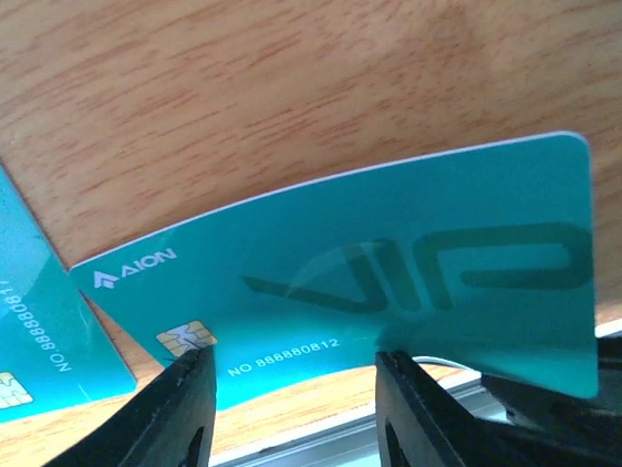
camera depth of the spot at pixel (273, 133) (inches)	2.8
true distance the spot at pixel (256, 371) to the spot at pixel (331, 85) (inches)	2.6
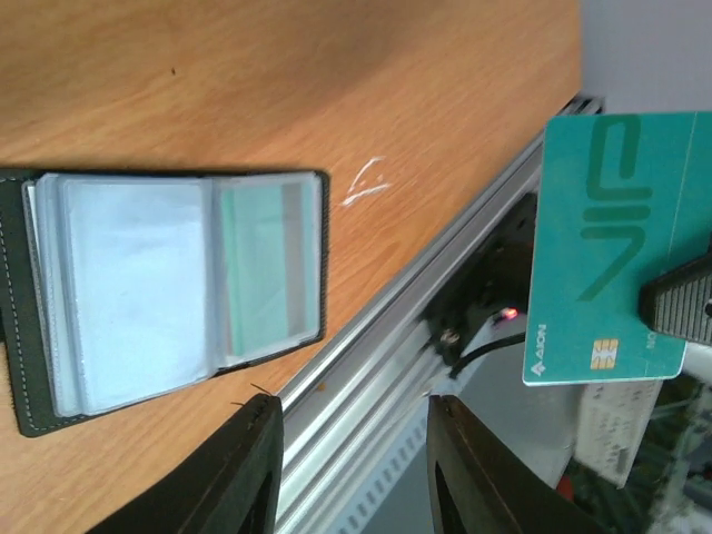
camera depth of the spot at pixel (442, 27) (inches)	11.9
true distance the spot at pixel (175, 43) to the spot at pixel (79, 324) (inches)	4.7
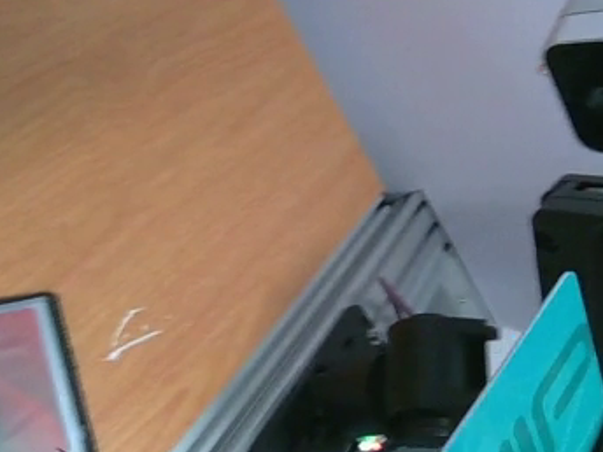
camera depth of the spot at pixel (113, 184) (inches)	18.4
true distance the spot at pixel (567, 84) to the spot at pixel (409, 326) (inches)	12.6
